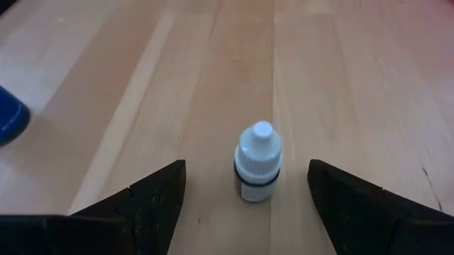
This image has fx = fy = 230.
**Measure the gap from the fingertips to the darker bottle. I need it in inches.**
5.4

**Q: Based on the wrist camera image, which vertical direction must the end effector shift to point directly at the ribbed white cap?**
up

